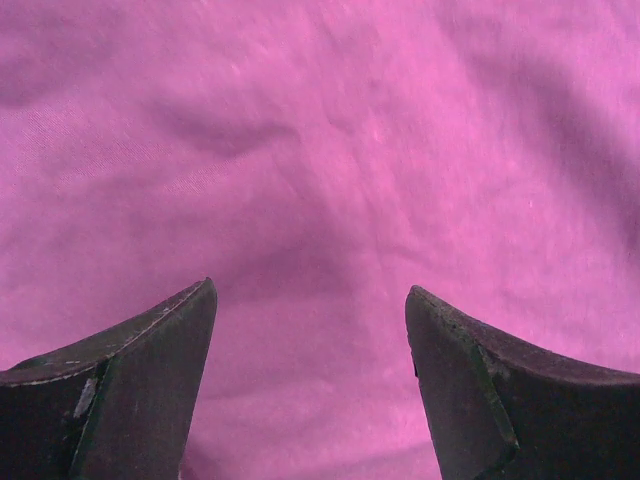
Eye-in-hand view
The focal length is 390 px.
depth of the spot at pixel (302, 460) 230 millimetres from the camera.
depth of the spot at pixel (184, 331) 115 millimetres from the camera.
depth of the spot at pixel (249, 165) 164 millimetres from the camera.
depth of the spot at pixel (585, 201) 172 millimetres from the camera.
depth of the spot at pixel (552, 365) 72 millimetres from the camera.
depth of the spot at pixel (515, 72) 151 millimetres from the camera.
